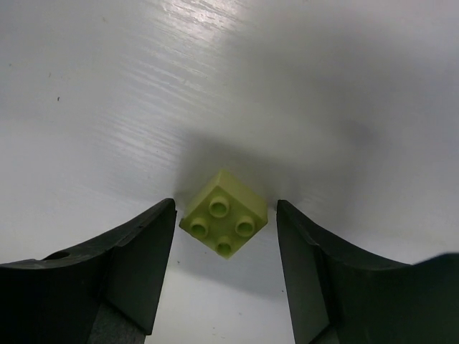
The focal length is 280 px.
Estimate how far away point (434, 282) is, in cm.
3.6
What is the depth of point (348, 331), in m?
0.06
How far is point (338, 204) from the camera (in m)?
0.15
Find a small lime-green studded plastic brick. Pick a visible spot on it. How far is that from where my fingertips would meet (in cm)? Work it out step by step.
Where the fingertips would meet: at (224, 206), depth ~ 14.9 cm
Small lime-green studded plastic brick: at (226, 213), depth ~ 12.8 cm
Forward = object depth - fingertip depth = 12.8 - 14.9 = -2.1 cm
Right of the fingertips ~ 0.2 cm
Down from the fingertips ~ 0.1 cm
Straight-line distance = sqrt(forward**2 + right**2 + down**2) = sqrt((-2.1)**2 + 0.2**2 + 0.1**2) = 2.1 cm
